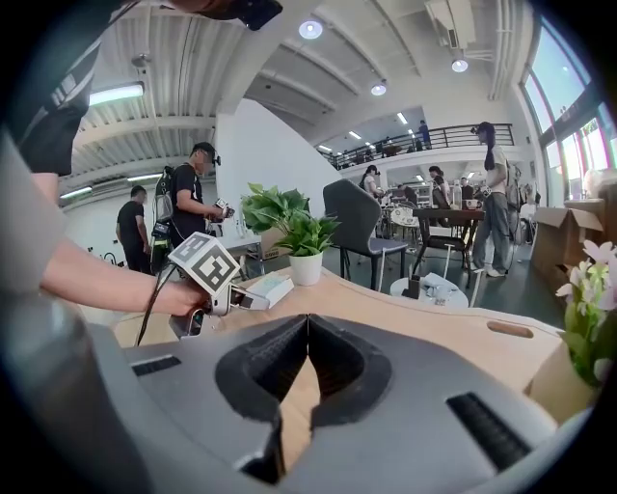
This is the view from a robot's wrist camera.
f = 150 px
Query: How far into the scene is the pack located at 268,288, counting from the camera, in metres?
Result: About 0.337 m.
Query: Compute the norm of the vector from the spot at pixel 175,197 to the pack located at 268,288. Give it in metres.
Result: About 1.105 m.
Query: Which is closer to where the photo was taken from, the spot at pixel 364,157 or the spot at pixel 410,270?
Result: The spot at pixel 410,270.
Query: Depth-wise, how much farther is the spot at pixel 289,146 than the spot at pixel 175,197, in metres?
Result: About 2.329 m.
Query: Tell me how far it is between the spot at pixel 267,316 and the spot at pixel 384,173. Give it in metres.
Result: About 6.440 m.
